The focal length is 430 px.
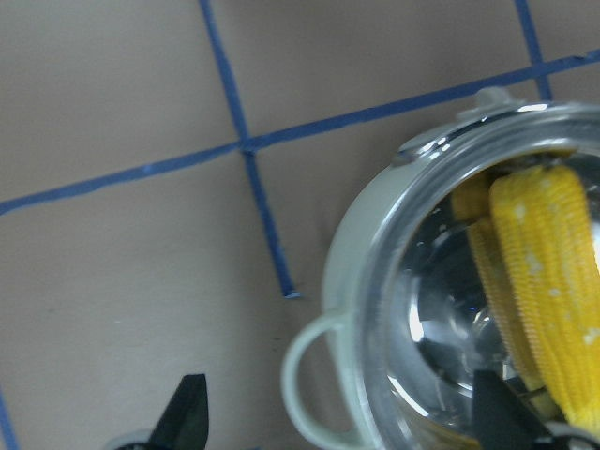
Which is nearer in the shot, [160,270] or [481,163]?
[481,163]

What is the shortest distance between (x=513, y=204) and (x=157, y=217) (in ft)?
0.852

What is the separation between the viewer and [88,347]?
351mm

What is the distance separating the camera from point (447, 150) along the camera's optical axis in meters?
0.241

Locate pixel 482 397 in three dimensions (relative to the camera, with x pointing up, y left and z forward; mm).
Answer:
(-54, -56, 136)

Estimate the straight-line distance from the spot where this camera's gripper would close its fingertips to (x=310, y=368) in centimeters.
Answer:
20.5

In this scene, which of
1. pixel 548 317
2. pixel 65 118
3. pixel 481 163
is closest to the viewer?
pixel 481 163

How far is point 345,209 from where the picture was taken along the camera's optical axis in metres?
0.352

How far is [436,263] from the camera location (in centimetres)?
31.8

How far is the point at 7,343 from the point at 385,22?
15.71 inches

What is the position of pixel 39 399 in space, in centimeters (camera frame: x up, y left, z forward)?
(-14.0, 21.3, 35.1)

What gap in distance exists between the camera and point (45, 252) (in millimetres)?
347

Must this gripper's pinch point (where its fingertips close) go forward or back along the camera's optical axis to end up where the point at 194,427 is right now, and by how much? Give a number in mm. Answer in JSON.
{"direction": "back", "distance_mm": 30}

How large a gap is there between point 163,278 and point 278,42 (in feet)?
0.690

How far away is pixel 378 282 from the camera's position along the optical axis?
0.239 m

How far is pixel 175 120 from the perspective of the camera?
34.5 centimetres

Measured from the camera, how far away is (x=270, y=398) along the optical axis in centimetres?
35.6

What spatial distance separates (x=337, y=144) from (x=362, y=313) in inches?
6.29

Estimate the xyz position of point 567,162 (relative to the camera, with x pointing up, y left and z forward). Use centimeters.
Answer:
(4.0, -16.4, 26.8)

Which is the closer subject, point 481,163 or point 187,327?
point 481,163

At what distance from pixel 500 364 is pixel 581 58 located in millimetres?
254

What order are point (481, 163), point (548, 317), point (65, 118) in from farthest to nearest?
point (65, 118), point (548, 317), point (481, 163)

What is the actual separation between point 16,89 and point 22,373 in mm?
227

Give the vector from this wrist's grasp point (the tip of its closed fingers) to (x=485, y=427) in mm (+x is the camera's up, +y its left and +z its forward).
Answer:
(-5, -44, -26)

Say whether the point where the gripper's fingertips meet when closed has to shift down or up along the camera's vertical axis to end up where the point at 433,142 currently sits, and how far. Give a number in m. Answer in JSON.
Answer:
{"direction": "up", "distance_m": 0.107}

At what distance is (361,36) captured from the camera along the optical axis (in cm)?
34.7

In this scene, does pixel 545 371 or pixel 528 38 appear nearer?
pixel 545 371
